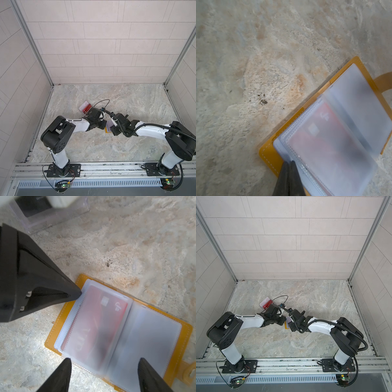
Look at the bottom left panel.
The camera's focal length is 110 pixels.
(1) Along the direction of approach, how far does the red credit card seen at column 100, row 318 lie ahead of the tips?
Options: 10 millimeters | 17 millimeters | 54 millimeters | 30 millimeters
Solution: 54 millimeters
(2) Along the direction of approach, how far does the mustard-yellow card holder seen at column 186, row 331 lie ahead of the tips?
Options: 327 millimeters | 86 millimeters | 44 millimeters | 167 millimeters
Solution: 44 millimeters
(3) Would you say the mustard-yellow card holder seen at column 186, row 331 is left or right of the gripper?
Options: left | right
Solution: right
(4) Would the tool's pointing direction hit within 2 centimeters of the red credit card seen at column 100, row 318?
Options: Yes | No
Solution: Yes
